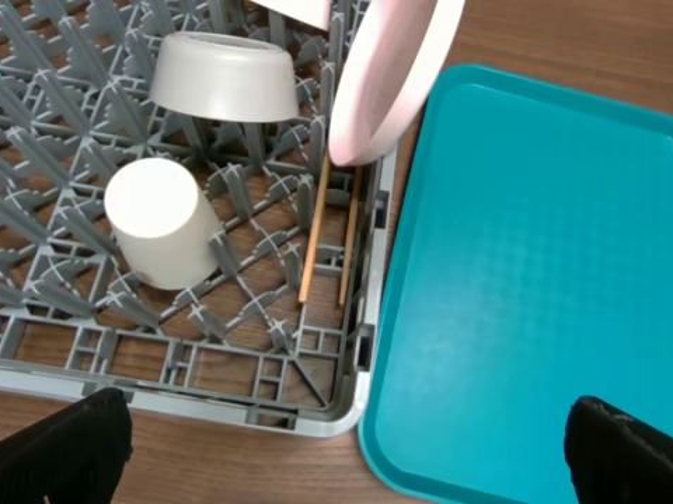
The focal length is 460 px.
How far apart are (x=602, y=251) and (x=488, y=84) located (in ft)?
0.672

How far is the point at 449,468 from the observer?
1.157 feet

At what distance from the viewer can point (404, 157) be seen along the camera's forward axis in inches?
17.48

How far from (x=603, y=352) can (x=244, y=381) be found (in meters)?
0.308

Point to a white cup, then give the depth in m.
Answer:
[160, 221], 0.282 m

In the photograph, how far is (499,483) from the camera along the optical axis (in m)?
0.351

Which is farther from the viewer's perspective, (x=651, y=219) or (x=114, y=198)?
(x=651, y=219)

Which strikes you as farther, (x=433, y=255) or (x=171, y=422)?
(x=433, y=255)

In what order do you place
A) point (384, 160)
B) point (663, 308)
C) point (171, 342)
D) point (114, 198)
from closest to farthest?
point (114, 198)
point (384, 160)
point (171, 342)
point (663, 308)

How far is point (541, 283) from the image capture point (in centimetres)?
40.8

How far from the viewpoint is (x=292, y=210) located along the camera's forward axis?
413 mm

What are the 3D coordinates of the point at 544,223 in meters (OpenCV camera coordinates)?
(0.199, -0.028, 0.429)

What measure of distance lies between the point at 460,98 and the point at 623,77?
19.9cm

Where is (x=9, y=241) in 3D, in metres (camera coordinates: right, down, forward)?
(-0.272, -0.009, 0.384)

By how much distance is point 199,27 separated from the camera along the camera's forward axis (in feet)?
1.499

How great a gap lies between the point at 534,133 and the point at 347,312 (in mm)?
275

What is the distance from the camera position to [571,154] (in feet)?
1.499

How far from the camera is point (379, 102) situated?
351 millimetres
